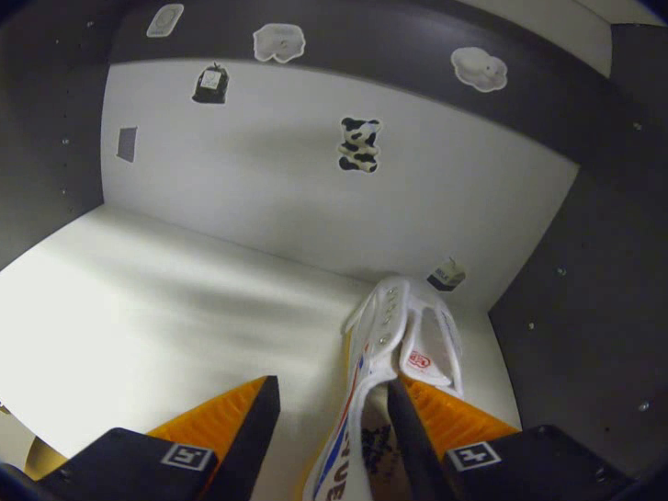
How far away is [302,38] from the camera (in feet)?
0.598

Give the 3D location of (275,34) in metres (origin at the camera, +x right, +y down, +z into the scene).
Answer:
(-0.050, -0.207, 0.181)

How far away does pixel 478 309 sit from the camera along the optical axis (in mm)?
305

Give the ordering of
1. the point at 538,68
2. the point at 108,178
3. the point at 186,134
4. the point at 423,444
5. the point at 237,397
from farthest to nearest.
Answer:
1. the point at 108,178
2. the point at 186,134
3. the point at 538,68
4. the point at 237,397
5. the point at 423,444

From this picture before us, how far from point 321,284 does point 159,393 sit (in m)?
0.186

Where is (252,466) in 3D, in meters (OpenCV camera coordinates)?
(-0.031, 0.093, 0.080)

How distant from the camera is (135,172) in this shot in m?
0.267

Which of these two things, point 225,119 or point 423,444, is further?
point 225,119

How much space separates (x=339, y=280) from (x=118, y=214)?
0.282 m

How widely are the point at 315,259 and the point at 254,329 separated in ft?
0.373

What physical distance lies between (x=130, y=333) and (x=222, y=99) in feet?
0.763

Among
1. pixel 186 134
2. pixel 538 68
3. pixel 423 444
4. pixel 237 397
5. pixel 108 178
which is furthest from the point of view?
pixel 108 178

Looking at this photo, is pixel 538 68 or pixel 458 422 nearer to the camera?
pixel 458 422

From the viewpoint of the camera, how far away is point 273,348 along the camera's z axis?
201 millimetres

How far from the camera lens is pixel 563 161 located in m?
0.200

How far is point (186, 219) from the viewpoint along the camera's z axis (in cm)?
29.5

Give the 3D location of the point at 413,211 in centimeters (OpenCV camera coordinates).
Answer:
(7.2, -3.9, 25.6)

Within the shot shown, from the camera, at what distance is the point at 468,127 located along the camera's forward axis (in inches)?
8.12

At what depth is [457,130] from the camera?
21.0cm

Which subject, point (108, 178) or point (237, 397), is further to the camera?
point (108, 178)

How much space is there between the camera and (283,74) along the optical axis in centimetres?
20.3

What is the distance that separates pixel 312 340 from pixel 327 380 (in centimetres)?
4.0

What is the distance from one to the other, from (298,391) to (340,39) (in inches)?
11.80
